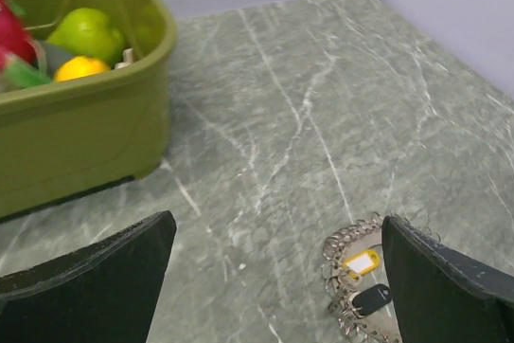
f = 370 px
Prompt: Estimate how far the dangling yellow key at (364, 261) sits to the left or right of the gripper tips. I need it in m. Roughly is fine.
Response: 0.09 right

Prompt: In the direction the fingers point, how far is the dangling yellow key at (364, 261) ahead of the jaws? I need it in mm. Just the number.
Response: 111

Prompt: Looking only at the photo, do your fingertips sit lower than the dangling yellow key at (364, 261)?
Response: no

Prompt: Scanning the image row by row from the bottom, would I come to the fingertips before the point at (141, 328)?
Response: no

